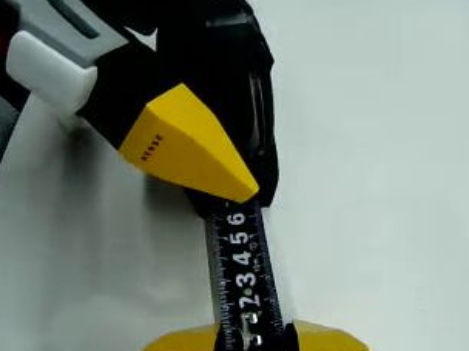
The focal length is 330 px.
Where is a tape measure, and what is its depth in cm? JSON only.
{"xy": [241, 271], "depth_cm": 12.5}
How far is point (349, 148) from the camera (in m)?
0.179
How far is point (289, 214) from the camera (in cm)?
15.7
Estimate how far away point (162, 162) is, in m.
0.109
